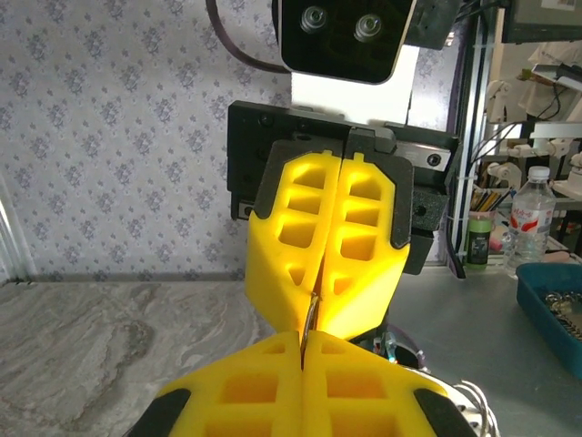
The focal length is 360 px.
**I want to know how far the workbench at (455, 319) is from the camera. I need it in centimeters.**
62.3

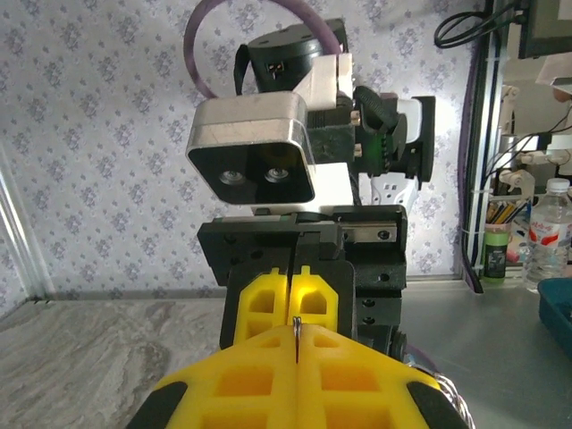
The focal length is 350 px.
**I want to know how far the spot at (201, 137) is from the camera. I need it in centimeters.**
12.5

